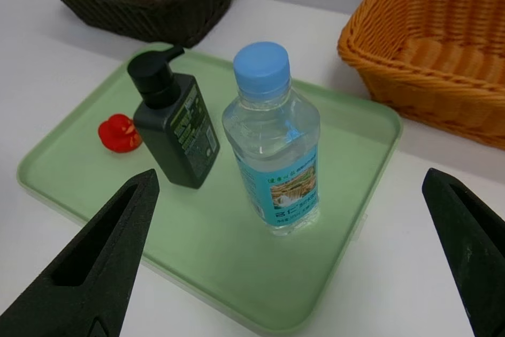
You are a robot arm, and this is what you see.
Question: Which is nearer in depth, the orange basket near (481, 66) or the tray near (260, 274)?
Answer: the tray

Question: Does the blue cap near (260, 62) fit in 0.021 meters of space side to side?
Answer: no

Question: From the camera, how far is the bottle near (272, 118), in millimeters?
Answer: 224 millimeters

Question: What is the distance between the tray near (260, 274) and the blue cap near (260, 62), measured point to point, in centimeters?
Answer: 18.4 centimeters

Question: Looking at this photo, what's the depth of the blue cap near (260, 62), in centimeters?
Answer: 20.4 centimeters

